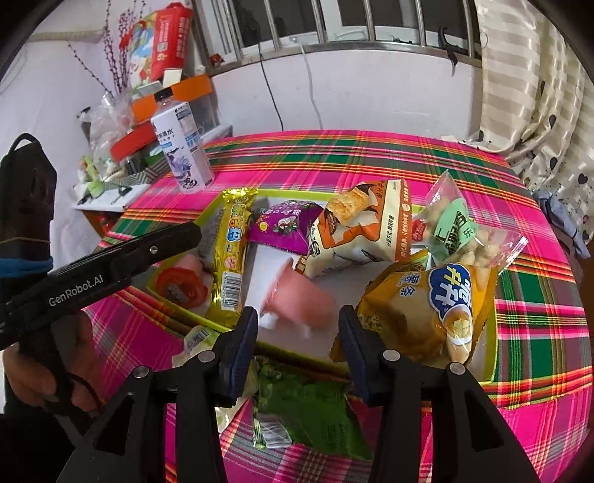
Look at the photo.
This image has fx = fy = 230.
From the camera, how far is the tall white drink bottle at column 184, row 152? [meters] approx. 0.293 meters
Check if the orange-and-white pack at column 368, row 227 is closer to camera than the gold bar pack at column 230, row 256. yes
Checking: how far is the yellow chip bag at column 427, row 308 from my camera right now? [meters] approx. 0.095 meters
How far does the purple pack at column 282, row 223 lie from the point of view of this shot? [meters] approx. 0.195 meters
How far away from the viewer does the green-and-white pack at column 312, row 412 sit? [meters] approx. 0.094 meters
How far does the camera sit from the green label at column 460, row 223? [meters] approx. 0.125 meters
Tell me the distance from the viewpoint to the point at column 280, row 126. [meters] approx. 0.678 meters
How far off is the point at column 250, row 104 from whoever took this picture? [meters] approx. 0.641 meters
